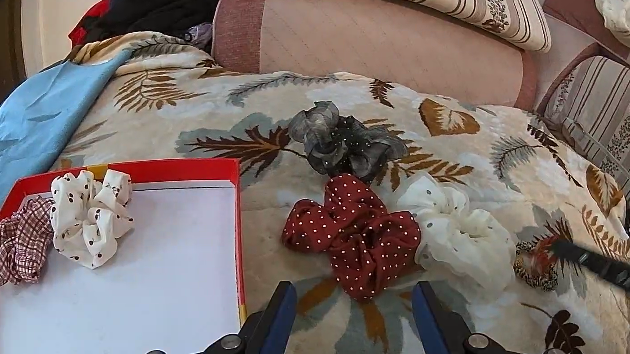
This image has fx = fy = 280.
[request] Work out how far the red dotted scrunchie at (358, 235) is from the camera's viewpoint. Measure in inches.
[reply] About 7.2in.
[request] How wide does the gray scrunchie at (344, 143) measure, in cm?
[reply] About 8.9cm.
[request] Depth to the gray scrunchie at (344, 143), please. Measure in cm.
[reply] About 22.8cm.
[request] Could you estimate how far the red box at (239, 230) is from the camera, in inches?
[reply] About 6.4in.
